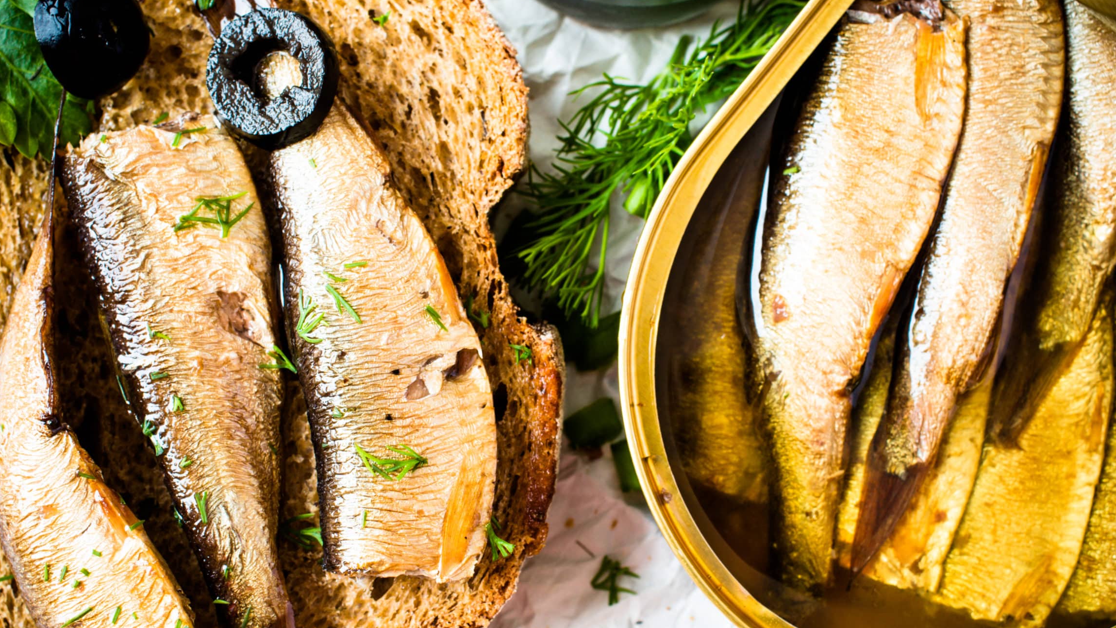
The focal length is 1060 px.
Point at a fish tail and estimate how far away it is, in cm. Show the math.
Location: (882, 504)
Edges: (853, 578), (915, 462)
Apparent span = √((915 − 853)² + (578 − 462)²) = 132 px
Physical span ≈ 1.9 cm
Depth = focal length × physical span ÷ apparent span = 1060 × 1.9 ÷ 132 = 15.3 cm
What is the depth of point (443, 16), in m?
0.165
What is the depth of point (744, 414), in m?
0.151
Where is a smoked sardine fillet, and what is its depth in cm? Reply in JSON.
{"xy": [202, 370], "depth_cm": 15.1}
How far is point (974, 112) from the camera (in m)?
0.146
